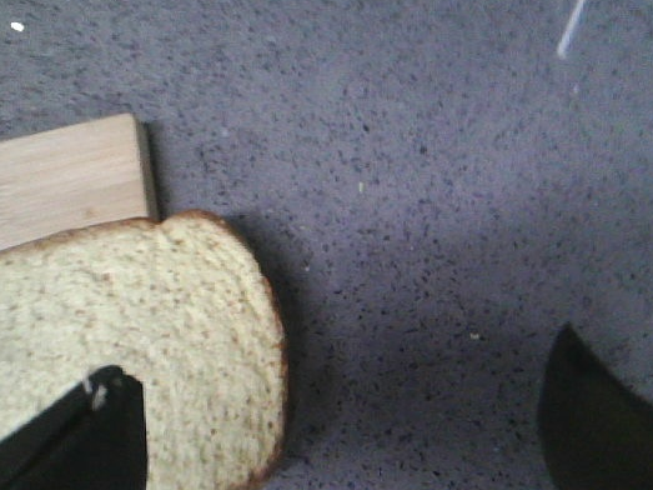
<question>Check whether the distance from the camera to the spot at pixel (261, 104) is below 100 mm. (Y/N)</question>
<answer>N</answer>
<question>please estimate depth for the spot at pixel (13, 228)</question>
<answer>249 mm</answer>
<question>How far is the spot at pixel (355, 218) from me, looking through this camera?</question>
<answer>261 mm</answer>
